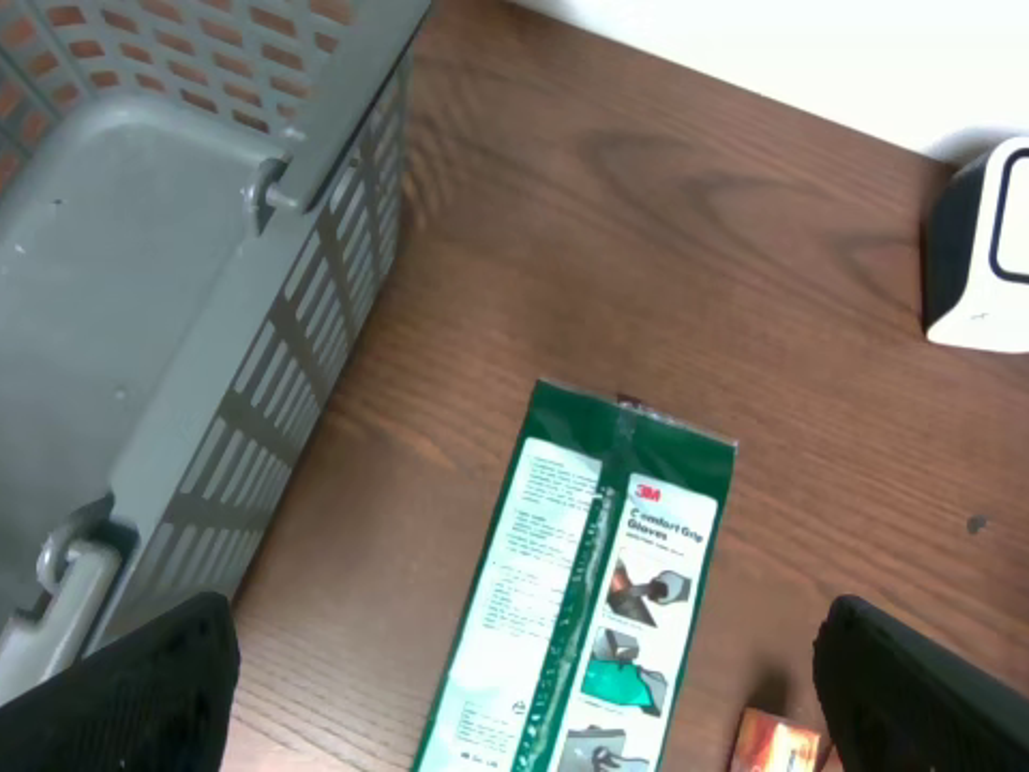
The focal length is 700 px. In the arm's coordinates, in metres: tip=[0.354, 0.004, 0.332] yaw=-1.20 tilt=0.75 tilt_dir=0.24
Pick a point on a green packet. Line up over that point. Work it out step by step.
Green packet: at (562, 683)
Where the gripper would land: (452, 598)
Offset right in the picture ≈ 0.065 m
Offset up in the picture ≈ -0.047 m
Picture right, in the arm's axes = (cos(yaw), sin(yaw)) = (cos(-1.20), sin(-1.20)) = (0.362, -0.932)
Picture up, in the arm's axes = (-sin(yaw), cos(yaw)) = (0.932, 0.362)
Move = offset right · picture right + offset up · picture up = 0.065 · (0.362, -0.932) + (-0.047) · (0.932, 0.362) = (-0.020, -0.078) m
Goal = tip + move = (0.354, 0.004) + (-0.020, -0.078) = (0.334, -0.074) m
Distance to move = √((-0.020)² + (-0.078)²) = 0.081 m
Lined up to begin with (within 0.02 m)? 0.081 ≥ 0.02, so no
